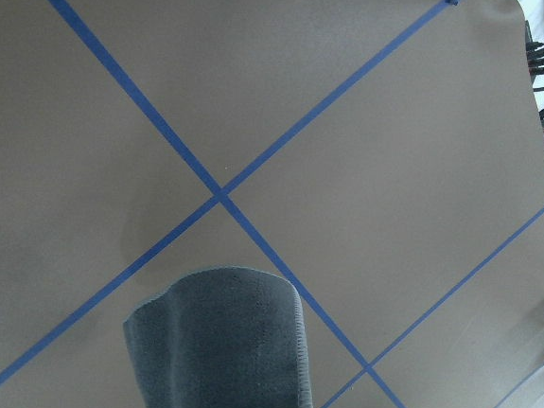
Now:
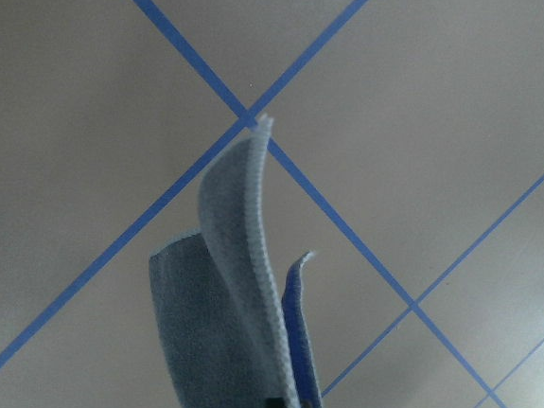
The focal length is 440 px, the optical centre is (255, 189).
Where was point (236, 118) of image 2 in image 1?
[212, 195]
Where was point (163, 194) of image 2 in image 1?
[140, 256]
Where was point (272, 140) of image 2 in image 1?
[242, 215]
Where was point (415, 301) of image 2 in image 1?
[370, 364]
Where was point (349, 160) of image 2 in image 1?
[311, 234]
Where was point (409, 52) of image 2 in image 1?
[367, 146]
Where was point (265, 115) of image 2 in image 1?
[236, 193]
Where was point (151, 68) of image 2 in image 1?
[140, 151]
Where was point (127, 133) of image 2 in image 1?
[114, 204]
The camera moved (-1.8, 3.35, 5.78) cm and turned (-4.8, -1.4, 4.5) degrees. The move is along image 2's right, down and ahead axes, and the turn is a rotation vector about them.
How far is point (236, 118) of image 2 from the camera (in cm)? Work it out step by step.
Same point in image 1: (212, 195)
Lens distortion: small
Corrected for the turn = (212, 195) rotated by (4.8, 1.4, -4.5) degrees = (222, 161)
Disparity in y = 161 - 118 = 43 px
Pixels from centre = 161 - 189 = -28 px
Depth = (focal length · move down - pixels from centre · move ahead) / disparity = (440 · 3.35 - (-28) · 5.78) / 43 = (1474 - (-161.84)) / 43 = 1635.84 / 43 = 38.0 cm
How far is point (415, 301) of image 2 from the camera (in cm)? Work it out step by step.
Same point in image 1: (370, 364)
Lens distortion: small
Corrected for the turn = (370, 364) rotated by (4.8, 1.4, -4.5) degrees = (390, 314)
Disparity in x = 390 - 415 = -25 px
Pixels from centre = 390 - 255 = 135 px
Depth = (focal length · move right - pixels from centre · move ahead) / disparity = (440 · (-1.8) - 135 · 5.78) / (-25) = (-792 - 780.3) / (-25) = -1572.3 / (-25) = 62.9 cm
